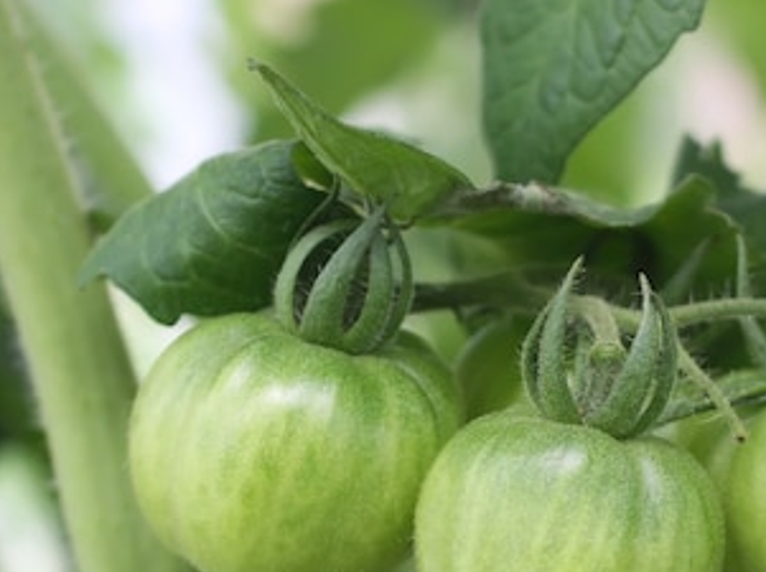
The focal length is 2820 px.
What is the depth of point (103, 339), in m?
0.46
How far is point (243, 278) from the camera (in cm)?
43.4
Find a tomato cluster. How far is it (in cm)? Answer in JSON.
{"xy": [520, 497], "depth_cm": 40.5}
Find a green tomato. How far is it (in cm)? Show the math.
Location: (286, 456)
Opposite edges: (131, 451), (433, 458)
Size in the image = sqrt((433 - 131)^2 + (458 - 451)^2) = 302 px
Physical size ≈ 4.5 cm
Depth = focal length * physical size / size in the image = 2820 * 4.5 / 302 = 42.0 cm
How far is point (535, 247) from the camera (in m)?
0.45
